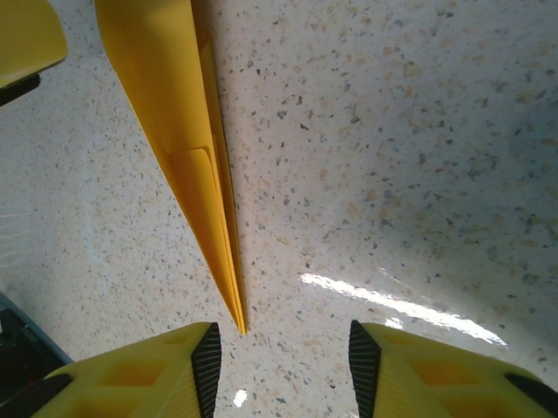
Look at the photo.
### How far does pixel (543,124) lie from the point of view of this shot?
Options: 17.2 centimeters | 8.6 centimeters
8.6 centimeters

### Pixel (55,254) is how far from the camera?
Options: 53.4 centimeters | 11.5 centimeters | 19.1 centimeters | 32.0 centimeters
32.0 centimeters

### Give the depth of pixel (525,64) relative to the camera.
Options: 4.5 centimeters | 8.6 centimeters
8.6 centimeters

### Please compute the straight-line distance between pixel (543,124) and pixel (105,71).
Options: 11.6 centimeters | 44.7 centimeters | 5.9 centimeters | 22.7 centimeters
22.7 centimeters

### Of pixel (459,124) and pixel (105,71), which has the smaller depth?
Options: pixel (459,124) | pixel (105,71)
pixel (459,124)

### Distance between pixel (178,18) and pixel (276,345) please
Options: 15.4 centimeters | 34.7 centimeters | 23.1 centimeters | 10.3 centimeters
15.4 centimeters

